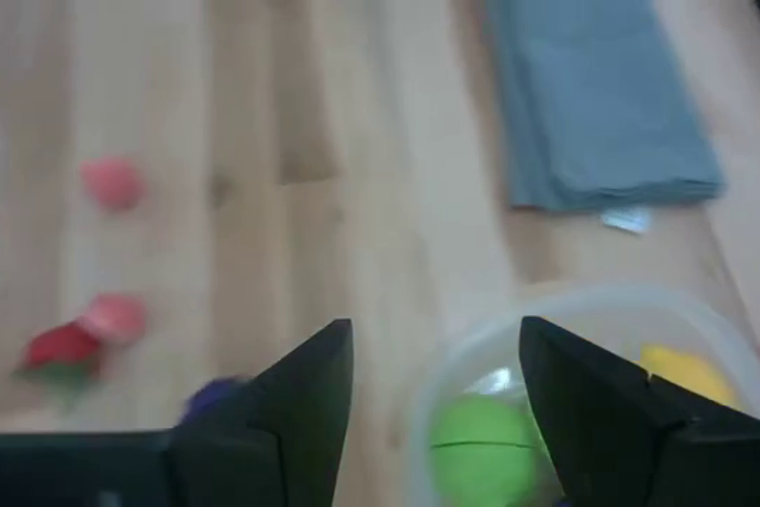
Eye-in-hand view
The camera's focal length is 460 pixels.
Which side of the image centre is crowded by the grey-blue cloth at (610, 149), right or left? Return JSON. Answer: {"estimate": "right"}
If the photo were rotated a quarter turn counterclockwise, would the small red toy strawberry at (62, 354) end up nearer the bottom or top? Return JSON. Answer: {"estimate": "bottom"}
